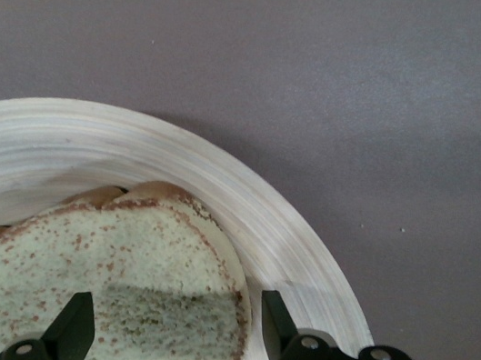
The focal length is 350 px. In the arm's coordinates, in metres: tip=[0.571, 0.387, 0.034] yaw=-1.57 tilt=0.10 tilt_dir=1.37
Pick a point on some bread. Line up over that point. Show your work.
Bread: at (89, 265)
Going straight down, the gripper lands at: (177, 303)
Gap right in the image ≈ -0.037 m
Gap up in the image ≈ 0.021 m
Image right, in the arm's axes = (cos(yaw), sin(yaw)) = (cos(-1.57), sin(-1.57)) = (0.001, -1.000)
Image up, in the arm's axes = (-sin(yaw), cos(yaw)) = (1.000, 0.001)
Move = gap right * image right + gap up * image up = -0.037 * (0.001, -1.000) + 0.021 * (1.000, 0.001) = (0.021, 0.037) m
New position = tip + move = (0.571, 0.387) + (0.021, 0.037) = (0.592, 0.424) m
Distance to move = sqrt(0.021^2 + 0.037^2) = 0.043 m
Lined up to begin with (within 0.02 m)? 0.043 >= 0.02, so no
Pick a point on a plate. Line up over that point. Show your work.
Plate: at (44, 137)
Going straight down, the gripper lands at: (177, 303)
Gap right in the image ≈ -0.054 m
Gap up in the image ≈ 0.077 m
Image right, in the arm's axes = (cos(yaw), sin(yaw)) = (cos(-1.57), sin(-1.57)) = (0.001, -1.000)
Image up, in the arm's axes = (-sin(yaw), cos(yaw)) = (1.000, 0.001)
Move = gap right * image right + gap up * image up = -0.054 * (0.001, -1.000) + 0.077 * (1.000, 0.001) = (0.077, 0.054) m
New position = tip + move = (0.571, 0.387) + (0.077, 0.054) = (0.648, 0.441) m
Distance to move = sqrt(0.077^2 + 0.054^2) = 0.094 m
Lined up to begin with (within 0.02 m)? 0.094 >= 0.02, so no
